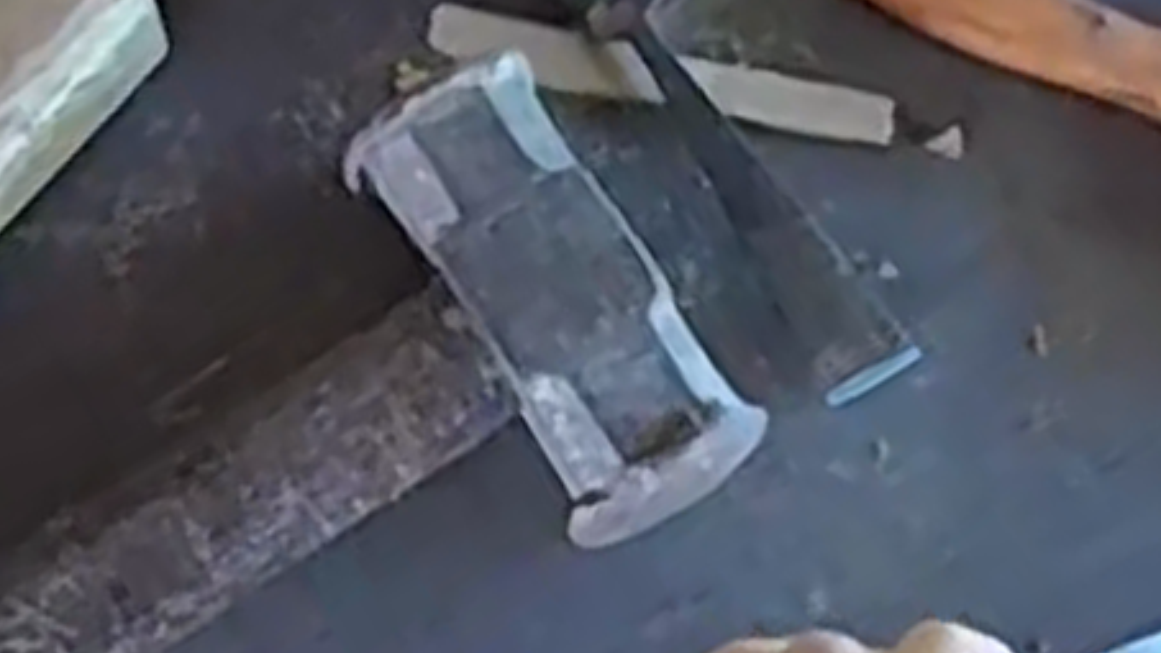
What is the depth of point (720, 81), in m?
0.481
